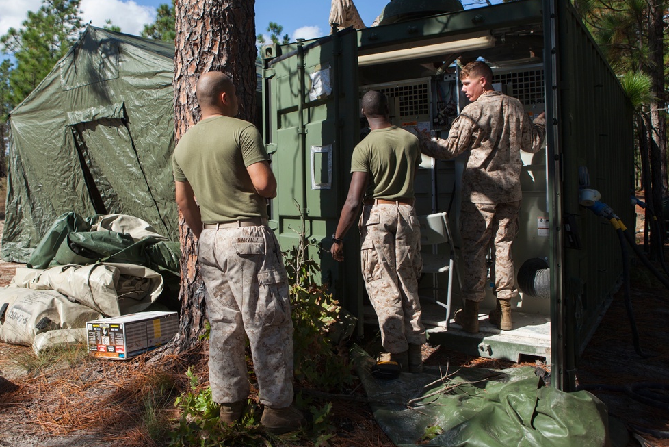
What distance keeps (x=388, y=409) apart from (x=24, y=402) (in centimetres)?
220

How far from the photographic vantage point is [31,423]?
3099 mm

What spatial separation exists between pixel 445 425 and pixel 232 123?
1.90 meters

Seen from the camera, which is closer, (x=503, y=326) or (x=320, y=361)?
(x=320, y=361)

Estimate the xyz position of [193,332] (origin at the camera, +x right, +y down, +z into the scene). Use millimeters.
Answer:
(-938, 722, 3640)

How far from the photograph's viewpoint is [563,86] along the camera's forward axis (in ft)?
9.48

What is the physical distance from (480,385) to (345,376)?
86 cm

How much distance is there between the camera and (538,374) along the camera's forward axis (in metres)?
3.53

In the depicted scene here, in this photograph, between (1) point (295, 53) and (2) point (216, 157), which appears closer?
(2) point (216, 157)

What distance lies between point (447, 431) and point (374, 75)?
3.57 m

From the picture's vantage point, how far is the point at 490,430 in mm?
2621

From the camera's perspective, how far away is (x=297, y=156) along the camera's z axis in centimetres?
433

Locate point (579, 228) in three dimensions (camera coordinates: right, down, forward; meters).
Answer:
(1.39, 0.03, 3.10)

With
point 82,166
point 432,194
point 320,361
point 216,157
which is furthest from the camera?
point 82,166

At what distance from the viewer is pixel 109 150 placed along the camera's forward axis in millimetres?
6876

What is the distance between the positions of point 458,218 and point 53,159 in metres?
5.93

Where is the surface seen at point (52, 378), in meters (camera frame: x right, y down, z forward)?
(-1.84, 1.01, 3.58)

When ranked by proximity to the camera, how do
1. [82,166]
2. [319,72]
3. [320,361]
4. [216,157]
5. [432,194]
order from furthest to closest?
[82,166], [432,194], [319,72], [320,361], [216,157]

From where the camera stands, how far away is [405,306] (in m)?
3.57

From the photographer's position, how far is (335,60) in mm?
3878

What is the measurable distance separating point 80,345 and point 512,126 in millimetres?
3500

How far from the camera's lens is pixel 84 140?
284 inches

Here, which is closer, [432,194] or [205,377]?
[205,377]
